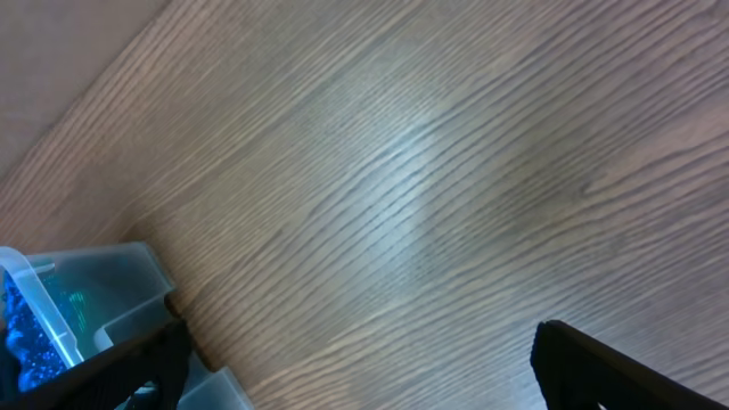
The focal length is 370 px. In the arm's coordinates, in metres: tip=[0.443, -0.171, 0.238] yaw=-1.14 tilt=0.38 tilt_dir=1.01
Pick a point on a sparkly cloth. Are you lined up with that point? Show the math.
Sparkly cloth: pixel (29, 345)
Spot straight below the gripper: (421, 212)
Gap right in the picture ≈ -0.309 m
Gap up in the picture ≈ -0.105 m
Picture right, in the arm's axes = (cos(yaw), sin(yaw)) = (cos(-1.14), sin(-1.14)) = (0.418, -0.909)
Picture up, in the arm's axes = (-sin(yaw), cos(yaw)) = (0.909, 0.418)
Move = gap right · picture right + gap up · picture up = -0.309 · (0.418, -0.909) + (-0.105) · (0.909, 0.418) = (-0.225, 0.237) m
New position = tip + move = (0.443, -0.171) + (-0.225, 0.237) = (0.218, 0.066) m
Length of the move = √((-0.225)² + 0.237²) = 0.327 m
Lined up (within 0.02 m)? 0.327 ≥ 0.02, so no
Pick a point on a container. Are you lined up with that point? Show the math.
Container: pixel (95, 290)
Spot straight below the gripper: (421, 212)
Gap right in the picture ≈ -0.282 m
Gap up in the picture ≈ -0.071 m
Picture right, in the arm's axes = (cos(yaw), sin(yaw)) = (cos(-1.14), sin(-1.14)) = (0.418, -0.909)
Picture up, in the arm's axes = (-sin(yaw), cos(yaw)) = (0.909, 0.418)
Move = gap right · picture right + gap up · picture up = -0.282 · (0.418, -0.909) + (-0.071) · (0.909, 0.418) = (-0.182, 0.227) m
New position = tip + move = (0.443, -0.171) + (-0.182, 0.227) = (0.261, 0.056) m
Length of the move = √((-0.182)² + 0.227²) = 0.291 m
Lined up (within 0.02 m)? 0.291 ≥ 0.02, so no
